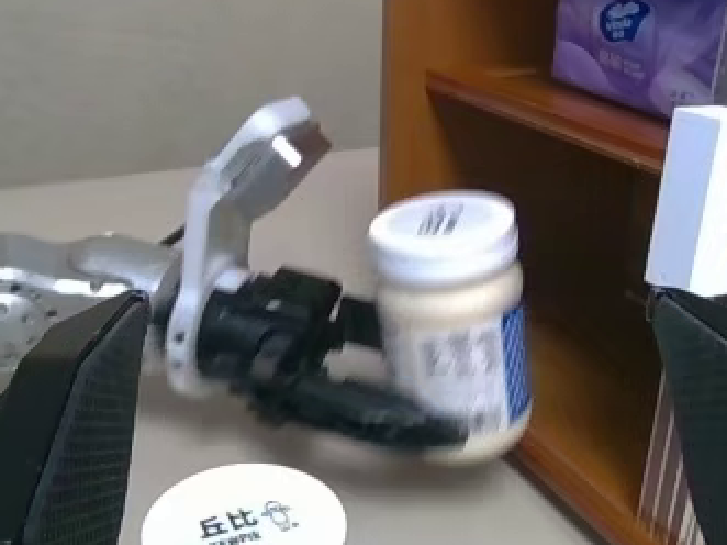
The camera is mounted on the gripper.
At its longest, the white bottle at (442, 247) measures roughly 10 cm.
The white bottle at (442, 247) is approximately 5 cm in width.
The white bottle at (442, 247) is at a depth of 30 cm.
